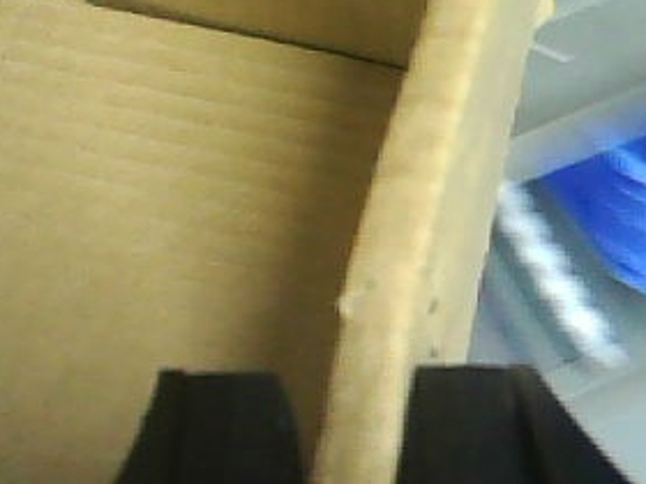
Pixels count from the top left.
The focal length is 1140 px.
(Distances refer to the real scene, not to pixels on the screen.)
[request] From point 227,169, how far is point 356,349?
[reply] around 22.1 centimetres
[request] Depth to point 356,349, please.
[reply] around 9.9 centimetres
[request] Point 524,38 is how far from the camera?
[reply] around 15.8 centimetres
[request] Find the depth of point 273,342.
[reply] around 29.6 centimetres
